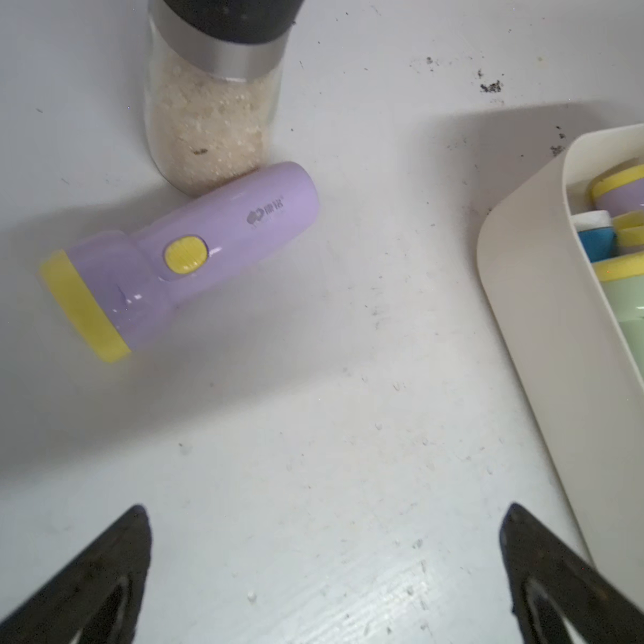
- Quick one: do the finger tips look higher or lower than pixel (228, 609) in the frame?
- higher
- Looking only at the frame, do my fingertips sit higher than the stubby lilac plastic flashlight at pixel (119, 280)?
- no
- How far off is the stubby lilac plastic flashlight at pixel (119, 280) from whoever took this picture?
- around 5.3 inches
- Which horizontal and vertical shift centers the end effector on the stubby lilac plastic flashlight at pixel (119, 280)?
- left: 3.0 inches, then up: 1.5 inches
